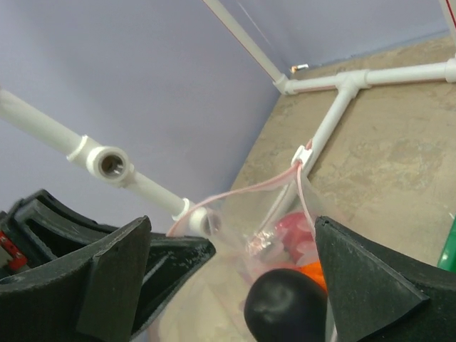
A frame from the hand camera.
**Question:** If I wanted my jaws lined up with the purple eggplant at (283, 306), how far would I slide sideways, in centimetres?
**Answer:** That's 4.1 centimetres right.

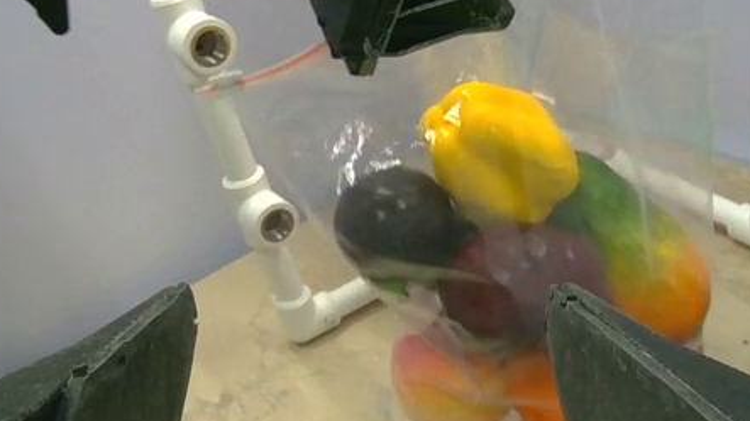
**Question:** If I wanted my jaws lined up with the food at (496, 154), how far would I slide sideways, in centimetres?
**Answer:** That's 6.0 centimetres right.

